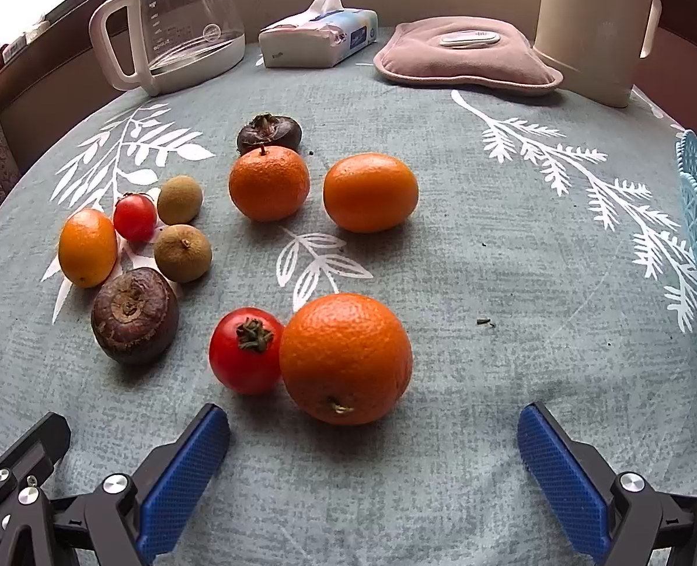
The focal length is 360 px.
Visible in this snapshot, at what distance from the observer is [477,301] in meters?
0.133

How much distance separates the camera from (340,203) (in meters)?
0.149

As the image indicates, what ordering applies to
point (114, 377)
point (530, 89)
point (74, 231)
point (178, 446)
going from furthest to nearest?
1. point (530, 89)
2. point (74, 231)
3. point (114, 377)
4. point (178, 446)

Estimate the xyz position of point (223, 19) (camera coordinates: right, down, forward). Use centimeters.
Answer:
(-16.6, -34.2, 35.1)

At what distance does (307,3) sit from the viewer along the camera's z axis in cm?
45.5

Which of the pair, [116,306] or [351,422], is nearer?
[351,422]

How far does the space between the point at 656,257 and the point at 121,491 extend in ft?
0.784

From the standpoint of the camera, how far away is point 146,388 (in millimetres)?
122

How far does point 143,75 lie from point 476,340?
1.555 feet

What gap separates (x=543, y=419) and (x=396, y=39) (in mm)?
416

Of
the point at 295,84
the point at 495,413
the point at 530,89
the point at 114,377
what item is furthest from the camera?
the point at 295,84

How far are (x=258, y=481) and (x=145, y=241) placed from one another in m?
0.150

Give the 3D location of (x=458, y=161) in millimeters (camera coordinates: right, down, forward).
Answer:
(63, -71, 194)

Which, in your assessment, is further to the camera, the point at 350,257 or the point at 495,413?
the point at 350,257

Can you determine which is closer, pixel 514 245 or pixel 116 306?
pixel 116 306

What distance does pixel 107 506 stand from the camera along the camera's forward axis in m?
0.054

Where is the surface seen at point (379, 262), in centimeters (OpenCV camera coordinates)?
(1.3, -0.9, 15.1)

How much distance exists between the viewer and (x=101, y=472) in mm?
98

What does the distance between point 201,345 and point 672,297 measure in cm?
21.7

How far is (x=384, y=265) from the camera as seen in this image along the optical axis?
5.90 inches

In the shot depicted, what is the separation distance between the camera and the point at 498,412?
104 mm

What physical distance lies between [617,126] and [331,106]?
247mm

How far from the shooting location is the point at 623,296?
0.414 feet
